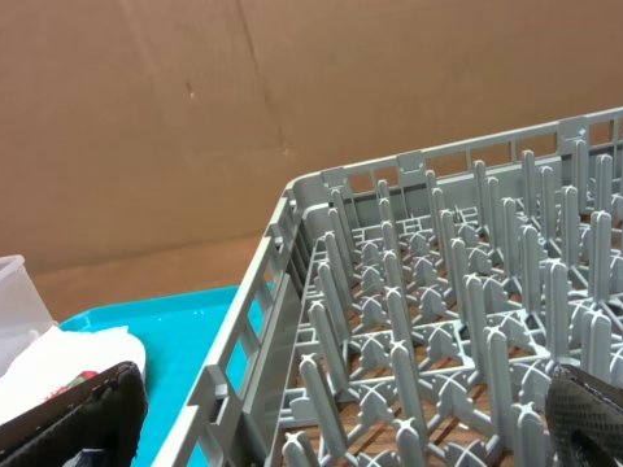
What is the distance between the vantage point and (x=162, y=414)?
0.365 m

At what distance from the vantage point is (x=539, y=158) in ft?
1.538

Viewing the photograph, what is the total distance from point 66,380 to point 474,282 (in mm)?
395

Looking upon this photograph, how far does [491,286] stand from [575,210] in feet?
0.333

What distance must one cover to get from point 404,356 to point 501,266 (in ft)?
0.755

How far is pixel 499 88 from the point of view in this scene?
52.6 cm

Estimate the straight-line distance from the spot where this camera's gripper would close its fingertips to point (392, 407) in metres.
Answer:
0.231

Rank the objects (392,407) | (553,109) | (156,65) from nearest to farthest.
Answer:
(392,407), (553,109), (156,65)

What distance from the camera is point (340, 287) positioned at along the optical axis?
40.9cm

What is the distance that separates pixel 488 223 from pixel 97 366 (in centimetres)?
43.4

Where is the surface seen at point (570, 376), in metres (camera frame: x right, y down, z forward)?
(0.054, 0.030, 0.083)

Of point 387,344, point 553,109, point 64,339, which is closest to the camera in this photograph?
point 387,344

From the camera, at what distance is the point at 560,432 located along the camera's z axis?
0.086 meters

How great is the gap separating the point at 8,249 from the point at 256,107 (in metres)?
0.532

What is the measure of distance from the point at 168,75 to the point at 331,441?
513 mm

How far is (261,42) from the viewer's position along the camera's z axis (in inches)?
21.51

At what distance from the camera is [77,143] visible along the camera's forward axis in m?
0.653

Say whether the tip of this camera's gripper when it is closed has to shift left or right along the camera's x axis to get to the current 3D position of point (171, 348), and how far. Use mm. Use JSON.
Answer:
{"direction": "left", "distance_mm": 151}

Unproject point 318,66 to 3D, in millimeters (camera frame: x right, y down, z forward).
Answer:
(10, -218, 549)

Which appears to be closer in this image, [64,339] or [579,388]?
[579,388]

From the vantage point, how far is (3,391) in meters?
0.432

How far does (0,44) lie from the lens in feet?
1.979

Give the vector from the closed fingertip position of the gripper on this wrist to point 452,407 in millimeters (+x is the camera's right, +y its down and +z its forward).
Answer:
(88, 83, 181)

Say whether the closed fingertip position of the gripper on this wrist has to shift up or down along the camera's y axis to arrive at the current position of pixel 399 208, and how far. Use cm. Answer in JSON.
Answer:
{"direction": "up", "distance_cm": 6.6}

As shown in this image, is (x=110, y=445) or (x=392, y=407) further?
(x=392, y=407)

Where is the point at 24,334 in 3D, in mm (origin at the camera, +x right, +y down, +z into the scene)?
(-330, 116, 509)

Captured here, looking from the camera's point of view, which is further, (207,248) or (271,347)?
(207,248)
